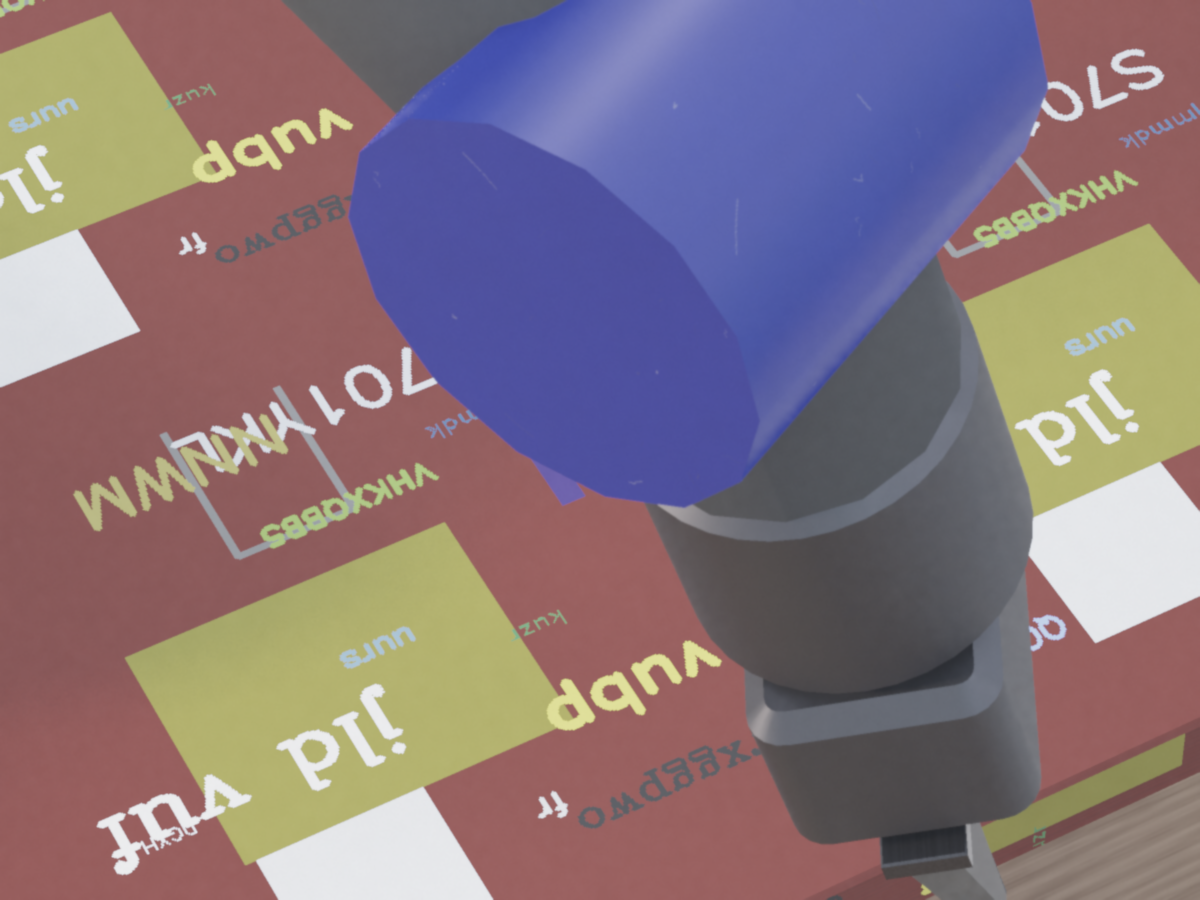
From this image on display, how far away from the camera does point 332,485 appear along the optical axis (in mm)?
1521

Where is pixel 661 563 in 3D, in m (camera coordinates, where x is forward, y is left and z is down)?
(1.496, -0.020, 0.037)

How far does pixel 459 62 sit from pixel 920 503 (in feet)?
0.434

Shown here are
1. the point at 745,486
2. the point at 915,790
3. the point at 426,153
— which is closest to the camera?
the point at 426,153

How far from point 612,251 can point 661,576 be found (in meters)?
0.719

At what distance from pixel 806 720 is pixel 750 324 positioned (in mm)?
157

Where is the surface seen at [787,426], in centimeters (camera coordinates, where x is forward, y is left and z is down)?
(80.9, -3.3, -0.4)

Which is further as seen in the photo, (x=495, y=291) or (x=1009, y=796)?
(x=1009, y=796)

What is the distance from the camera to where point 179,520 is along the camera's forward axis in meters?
1.514

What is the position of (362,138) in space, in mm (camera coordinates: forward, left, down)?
(1622, 83, -109)

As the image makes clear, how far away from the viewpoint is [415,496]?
1.517 m

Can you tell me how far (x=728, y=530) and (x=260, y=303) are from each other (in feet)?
2.368

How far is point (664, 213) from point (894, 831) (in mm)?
215

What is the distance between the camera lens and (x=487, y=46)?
0.797 metres

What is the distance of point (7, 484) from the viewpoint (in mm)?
1526

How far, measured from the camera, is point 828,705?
91.1 centimetres

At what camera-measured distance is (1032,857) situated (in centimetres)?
225.6

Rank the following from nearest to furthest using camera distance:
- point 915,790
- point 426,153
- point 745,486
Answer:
point 426,153, point 745,486, point 915,790

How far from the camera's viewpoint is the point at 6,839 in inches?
56.48

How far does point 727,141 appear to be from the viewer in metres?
0.778

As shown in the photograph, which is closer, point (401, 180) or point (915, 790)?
point (401, 180)

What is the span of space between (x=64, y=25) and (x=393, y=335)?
19.4cm
